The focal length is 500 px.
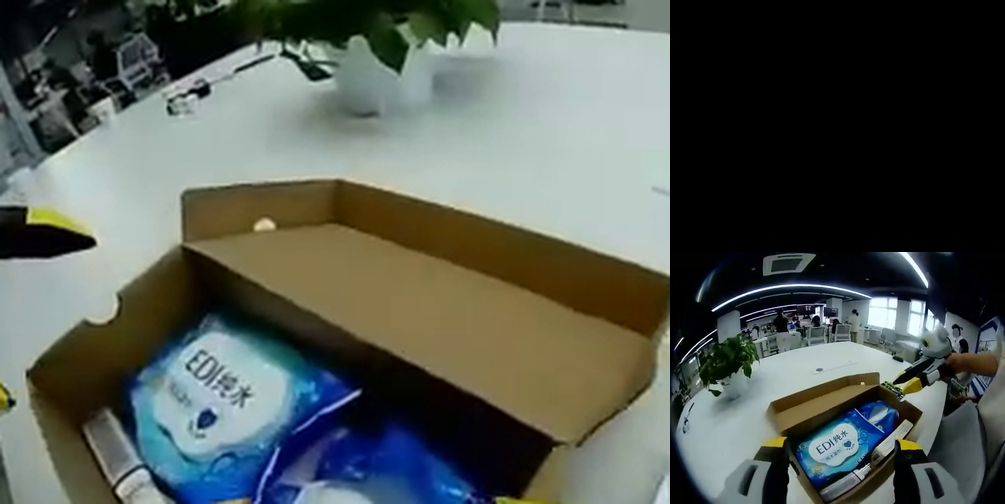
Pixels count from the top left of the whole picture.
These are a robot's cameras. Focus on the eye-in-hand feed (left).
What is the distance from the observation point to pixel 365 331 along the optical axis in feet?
0.74

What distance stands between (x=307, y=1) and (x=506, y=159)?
1.031 ft

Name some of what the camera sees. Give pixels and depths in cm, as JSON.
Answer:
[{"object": "box", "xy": [459, 321], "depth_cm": 25.0}]

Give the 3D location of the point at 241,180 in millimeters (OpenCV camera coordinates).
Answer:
(-127, -98, 659)

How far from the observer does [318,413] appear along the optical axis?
0.23 m

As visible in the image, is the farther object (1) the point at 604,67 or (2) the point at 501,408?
(1) the point at 604,67

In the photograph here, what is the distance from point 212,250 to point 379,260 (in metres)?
0.12

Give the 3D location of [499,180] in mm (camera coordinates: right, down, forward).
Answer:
(160, -72, 465)

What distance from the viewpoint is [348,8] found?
0.56 m

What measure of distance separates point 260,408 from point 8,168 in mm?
2226

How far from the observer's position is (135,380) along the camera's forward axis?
336mm

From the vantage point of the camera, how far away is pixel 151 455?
10.44 inches

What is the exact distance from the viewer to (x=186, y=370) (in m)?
0.31

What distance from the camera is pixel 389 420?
0.22 metres

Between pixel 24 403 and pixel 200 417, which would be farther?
pixel 24 403

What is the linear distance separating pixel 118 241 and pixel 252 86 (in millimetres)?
632

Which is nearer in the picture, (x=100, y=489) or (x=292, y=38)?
(x=100, y=489)

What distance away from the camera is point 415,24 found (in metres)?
0.56
